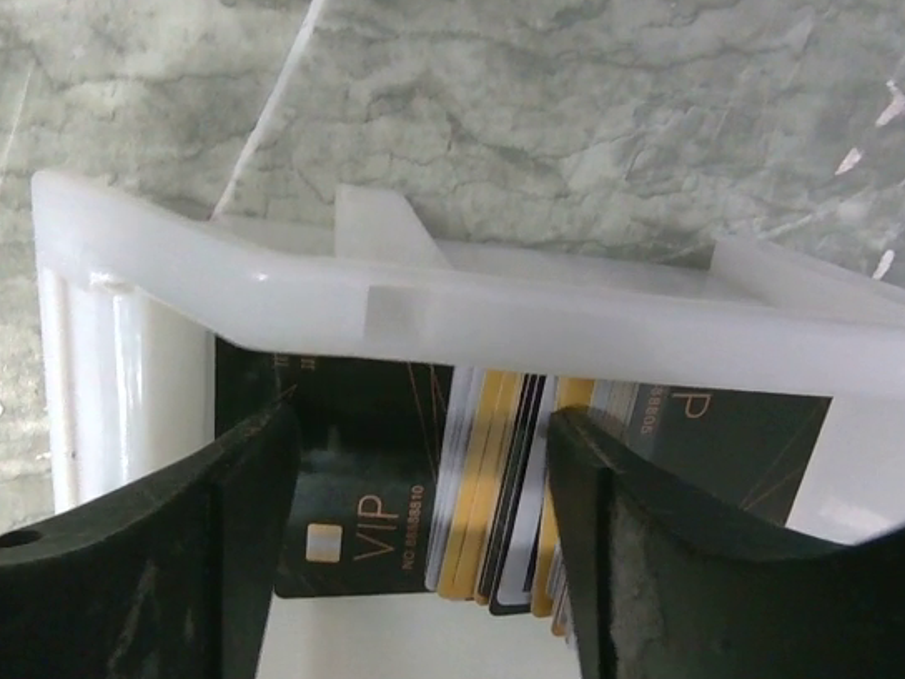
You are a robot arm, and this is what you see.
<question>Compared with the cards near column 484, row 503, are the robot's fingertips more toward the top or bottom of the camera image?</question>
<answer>top</answer>
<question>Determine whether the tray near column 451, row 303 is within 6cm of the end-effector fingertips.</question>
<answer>no</answer>
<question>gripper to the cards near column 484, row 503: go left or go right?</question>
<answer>right</answer>
